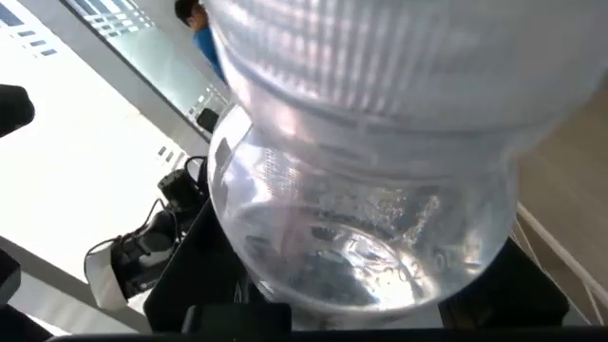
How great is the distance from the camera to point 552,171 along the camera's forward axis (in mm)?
574

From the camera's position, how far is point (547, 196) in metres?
0.55

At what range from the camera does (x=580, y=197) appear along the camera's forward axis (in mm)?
508

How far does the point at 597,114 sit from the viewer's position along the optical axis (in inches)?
23.75

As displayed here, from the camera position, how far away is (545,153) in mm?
608

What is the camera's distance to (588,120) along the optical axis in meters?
0.61

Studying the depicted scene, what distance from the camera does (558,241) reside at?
473mm

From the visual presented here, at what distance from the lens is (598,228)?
0.46 metres

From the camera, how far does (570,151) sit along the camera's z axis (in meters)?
0.58
